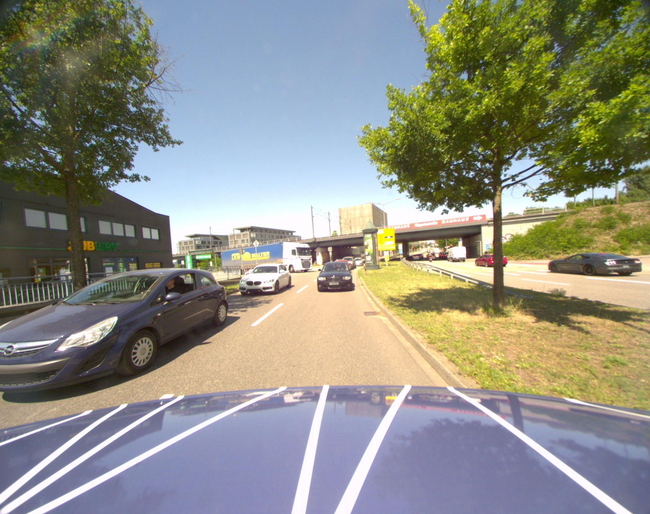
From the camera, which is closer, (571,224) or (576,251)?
(576,251)

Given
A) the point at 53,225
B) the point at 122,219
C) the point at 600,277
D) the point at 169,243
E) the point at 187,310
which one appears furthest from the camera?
the point at 169,243

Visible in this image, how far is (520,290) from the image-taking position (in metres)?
10.5

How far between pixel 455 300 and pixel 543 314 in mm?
2488

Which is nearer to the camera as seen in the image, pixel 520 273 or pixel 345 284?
pixel 345 284

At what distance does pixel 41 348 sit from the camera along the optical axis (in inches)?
109

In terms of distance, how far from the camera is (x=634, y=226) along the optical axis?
2925 cm

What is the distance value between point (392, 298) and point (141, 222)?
24220 mm

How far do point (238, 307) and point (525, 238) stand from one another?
4234 centimetres

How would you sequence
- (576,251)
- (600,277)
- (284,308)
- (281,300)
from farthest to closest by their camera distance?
(576,251) > (600,277) > (281,300) > (284,308)

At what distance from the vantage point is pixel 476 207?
7.07 meters

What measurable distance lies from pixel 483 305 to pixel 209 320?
25.2 ft

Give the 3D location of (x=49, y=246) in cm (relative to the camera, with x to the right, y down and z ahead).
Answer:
(-1673, -63, 1487)

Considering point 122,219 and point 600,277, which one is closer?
point 600,277

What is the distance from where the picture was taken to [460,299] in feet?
27.2

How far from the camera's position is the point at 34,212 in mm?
14563

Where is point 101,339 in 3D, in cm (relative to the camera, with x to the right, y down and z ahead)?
(-286, 105, 309)

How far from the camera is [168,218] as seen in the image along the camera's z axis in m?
26.7

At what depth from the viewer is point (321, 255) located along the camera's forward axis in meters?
62.7

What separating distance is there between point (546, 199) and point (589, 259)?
15541 millimetres

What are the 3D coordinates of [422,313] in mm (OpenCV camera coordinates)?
(2612, 1514, 6435)

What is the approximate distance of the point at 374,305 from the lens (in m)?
8.02

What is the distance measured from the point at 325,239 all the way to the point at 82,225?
45.7m
